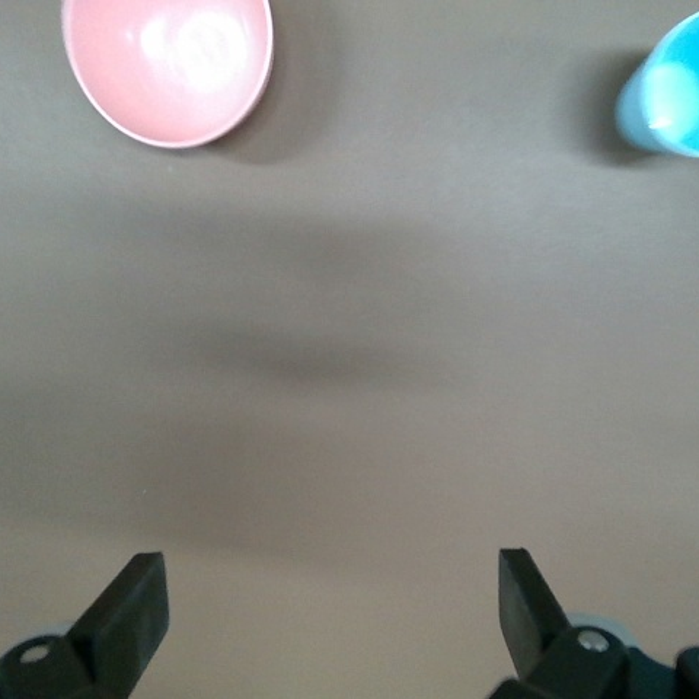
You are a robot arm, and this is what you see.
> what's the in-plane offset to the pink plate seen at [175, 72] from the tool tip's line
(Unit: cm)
Centering the claw on the pink plate means moving it 12.8 centimetres left and 23.2 centimetres up.
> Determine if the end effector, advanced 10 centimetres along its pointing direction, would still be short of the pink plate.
yes
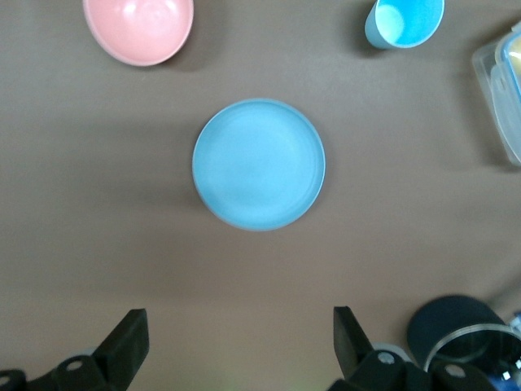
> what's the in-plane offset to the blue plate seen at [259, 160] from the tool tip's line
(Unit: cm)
Centering the claw on the blue plate seen at [259, 160] means moving it 0.9 centimetres right and 7.7 centimetres up.
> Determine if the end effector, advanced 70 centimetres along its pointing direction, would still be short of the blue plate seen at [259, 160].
no
